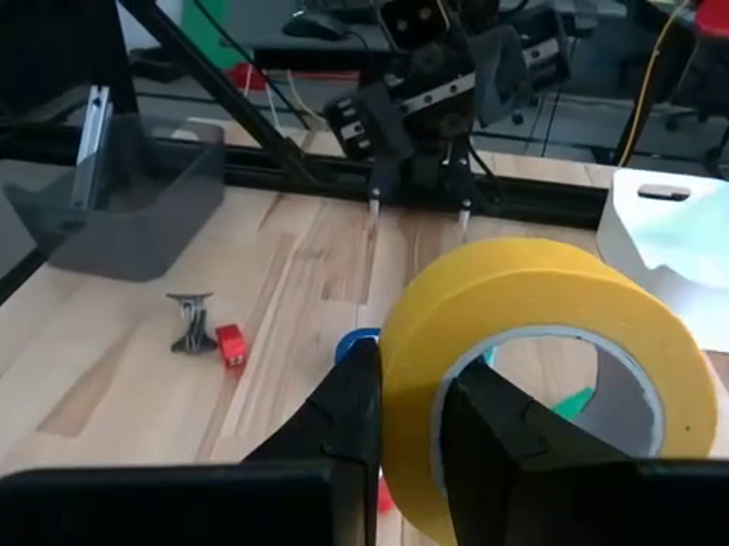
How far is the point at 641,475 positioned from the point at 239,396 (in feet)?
1.189

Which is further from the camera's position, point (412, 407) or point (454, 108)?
point (454, 108)

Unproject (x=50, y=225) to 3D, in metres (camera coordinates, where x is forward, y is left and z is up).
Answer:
(0.419, 0.270, 0.041)

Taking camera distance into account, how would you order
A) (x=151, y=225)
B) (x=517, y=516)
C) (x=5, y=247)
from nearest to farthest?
(x=517, y=516)
(x=151, y=225)
(x=5, y=247)

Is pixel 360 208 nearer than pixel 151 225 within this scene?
No

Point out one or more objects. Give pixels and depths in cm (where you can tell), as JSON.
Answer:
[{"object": "yellow tape roll", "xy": [553, 385], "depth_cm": 40.1}, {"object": "blue tape roll", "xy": [343, 346]}]

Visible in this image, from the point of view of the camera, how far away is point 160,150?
575 mm

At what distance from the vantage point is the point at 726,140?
2.941 m

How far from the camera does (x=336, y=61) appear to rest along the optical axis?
2.907 ft

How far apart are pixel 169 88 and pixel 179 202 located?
274.4cm

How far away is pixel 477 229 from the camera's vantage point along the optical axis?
570 mm

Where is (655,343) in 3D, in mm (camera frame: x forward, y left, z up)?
(81, -48, -12)

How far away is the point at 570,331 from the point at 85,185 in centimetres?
56.7

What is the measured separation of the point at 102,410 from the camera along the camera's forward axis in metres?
0.353

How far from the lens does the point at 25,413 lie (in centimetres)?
34.6

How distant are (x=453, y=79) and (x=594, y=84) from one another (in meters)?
3.315

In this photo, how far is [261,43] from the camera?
88.5 cm

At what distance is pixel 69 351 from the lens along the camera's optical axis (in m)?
0.391
